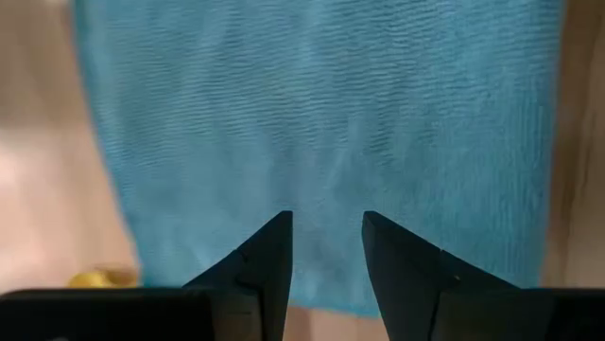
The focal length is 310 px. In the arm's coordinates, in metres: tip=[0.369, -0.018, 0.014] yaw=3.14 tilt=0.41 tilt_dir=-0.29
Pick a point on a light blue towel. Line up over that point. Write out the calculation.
Light blue towel: pixel (328, 109)
Where the gripper would land: (349, 207)
Gap right in the picture ≈ -0.009 m
Gap up in the picture ≈ 0.040 m
Picture right, in the arm's axes = (cos(yaw), sin(yaw)) = (cos(3.14), sin(3.14)) = (-1.000, 0.002)
Picture up, in the arm's axes = (-sin(yaw), cos(yaw)) = (-0.002, -1.000)
Move = gap right × picture right + gap up × picture up = -0.009 × (-1.000, 0.002) + 0.040 × (-0.002, -1.000) = (0.009, -0.040) m
Goal = tip + move = (0.369, -0.018) + (0.009, -0.040) = (0.378, -0.058) m
Distance to move = √(0.009² + (-0.040)²) = 0.041 m
Lined up to begin with (within 0.02 m)? 0.041 ≥ 0.02, so no
